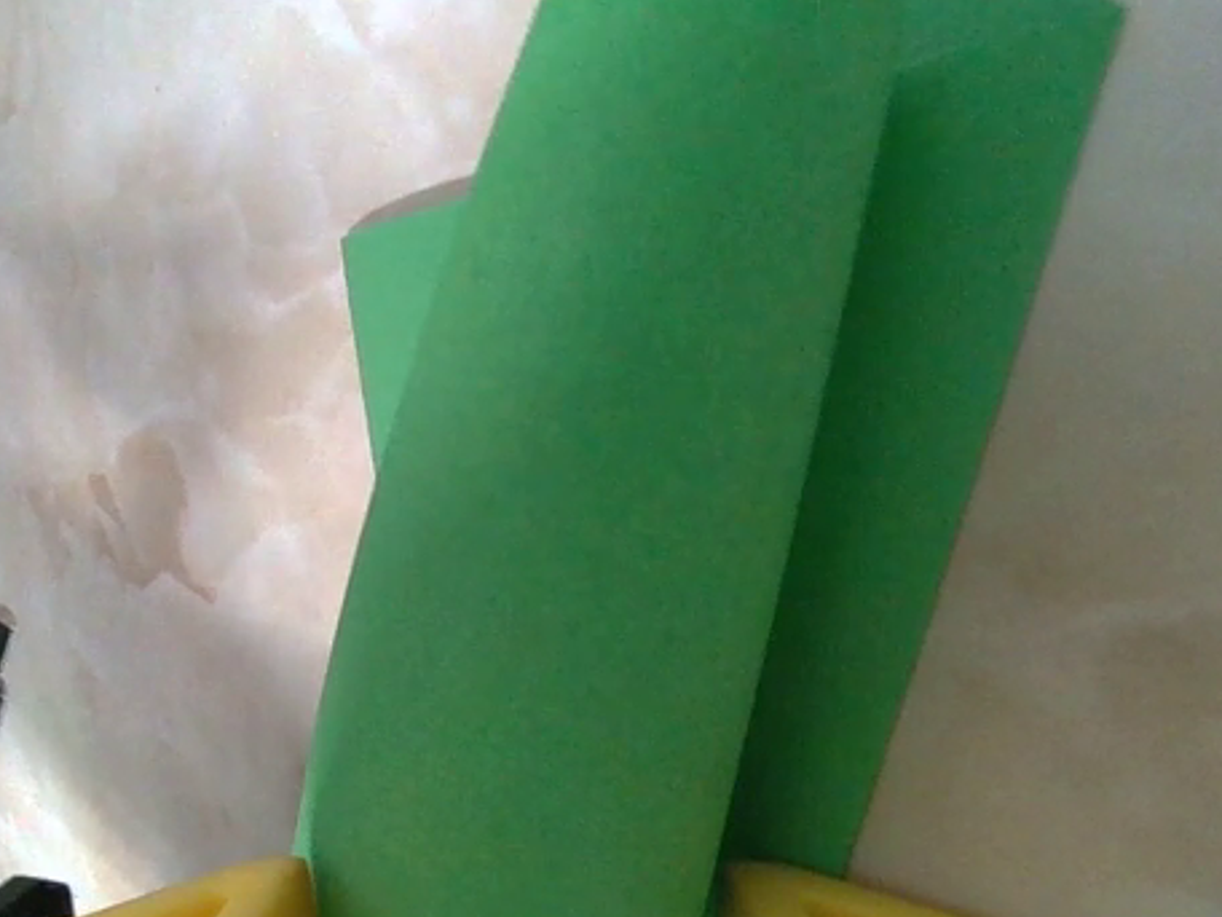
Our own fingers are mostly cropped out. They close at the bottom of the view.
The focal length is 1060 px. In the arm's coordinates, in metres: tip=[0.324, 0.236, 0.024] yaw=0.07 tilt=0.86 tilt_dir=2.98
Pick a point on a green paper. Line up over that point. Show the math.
Green paper: at (548, 660)
Spot straight below the gripper: (527, 911)
Gap right in the picture: about 0.011 m
Gap up in the picture: about 0.029 m
Picture right, in the arm's axes = (cos(yaw), sin(yaw)) = (cos(0.07), sin(0.07)) = (0.998, 0.070)
Picture up, in the arm's axes = (-sin(yaw), cos(yaw)) = (-0.070, 0.998)
Move = gap right * picture right + gap up * picture up = 0.011 * (0.998, 0.070) + 0.029 * (-0.070, 0.998) = (0.009, 0.030) m
Target = tip + move = (0.324, 0.236) + (0.009, 0.030) = (0.333, 0.266) m
Length of the move = sqrt(0.009^2 + 0.030^2) = 0.031 m
Lined up before the move (within 0.02 m)? 0.031 >= 0.02, so no
